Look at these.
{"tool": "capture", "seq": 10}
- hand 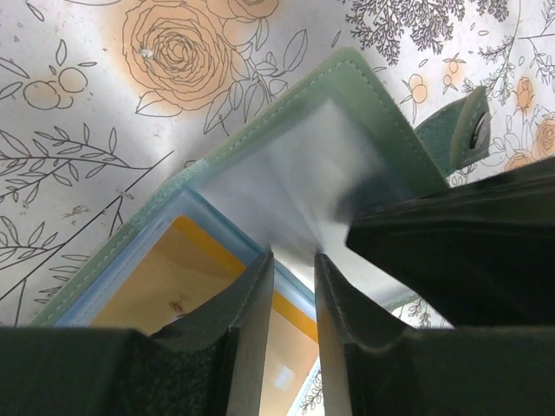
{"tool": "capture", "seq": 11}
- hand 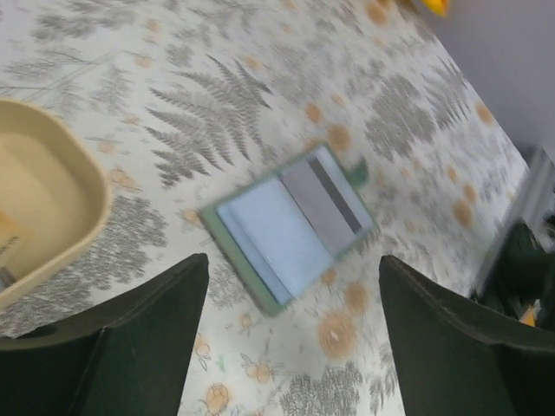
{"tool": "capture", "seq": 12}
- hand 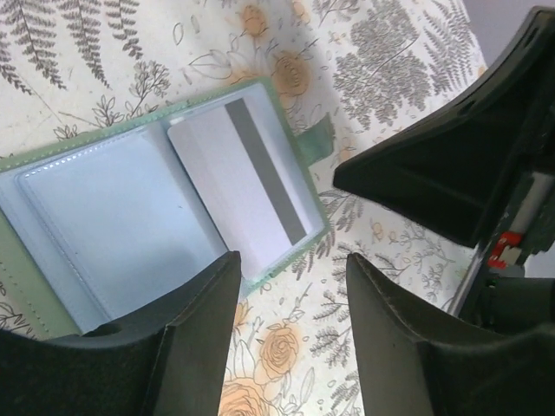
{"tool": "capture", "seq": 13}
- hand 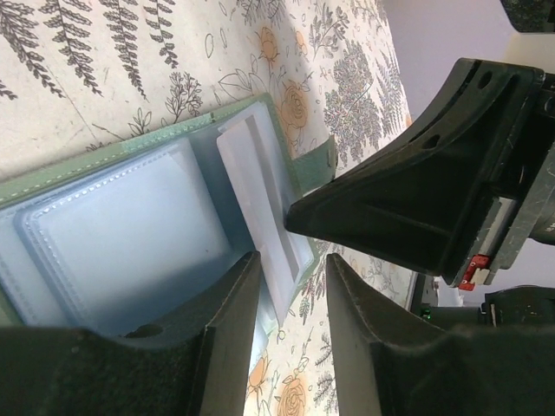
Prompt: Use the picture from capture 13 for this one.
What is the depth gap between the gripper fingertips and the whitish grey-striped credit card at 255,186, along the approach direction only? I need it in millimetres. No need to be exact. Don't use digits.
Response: Thirty-three millimetres

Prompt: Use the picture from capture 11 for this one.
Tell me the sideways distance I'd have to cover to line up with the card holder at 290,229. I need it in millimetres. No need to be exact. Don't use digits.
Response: Six millimetres to the left

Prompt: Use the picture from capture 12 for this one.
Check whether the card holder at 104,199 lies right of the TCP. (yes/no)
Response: No

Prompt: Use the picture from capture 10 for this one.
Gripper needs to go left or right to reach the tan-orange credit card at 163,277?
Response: Left

